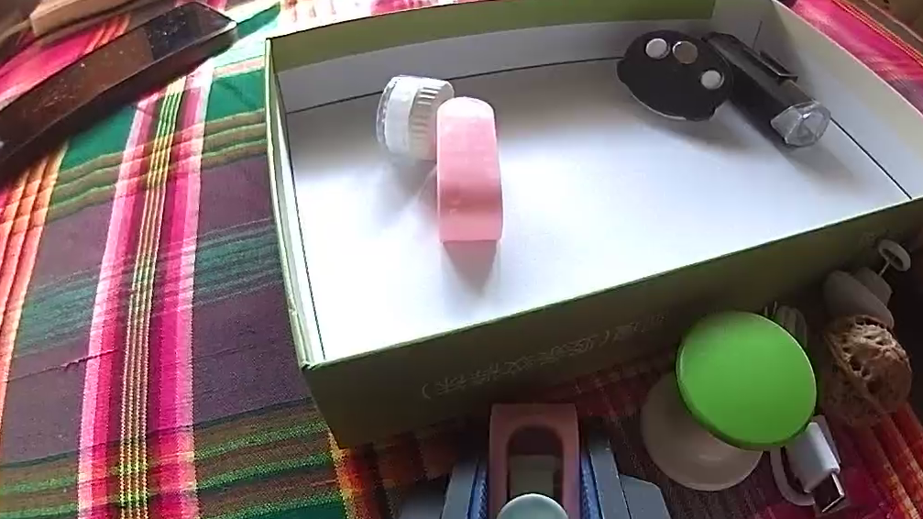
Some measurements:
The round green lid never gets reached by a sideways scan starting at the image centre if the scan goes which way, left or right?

left

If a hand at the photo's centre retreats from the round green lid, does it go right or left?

left

